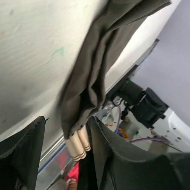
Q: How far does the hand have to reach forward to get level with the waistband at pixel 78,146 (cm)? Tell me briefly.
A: Roughly 0.5 centimeters.
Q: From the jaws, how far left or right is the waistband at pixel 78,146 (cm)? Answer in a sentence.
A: I'd say 1.0 centimeters to the right.
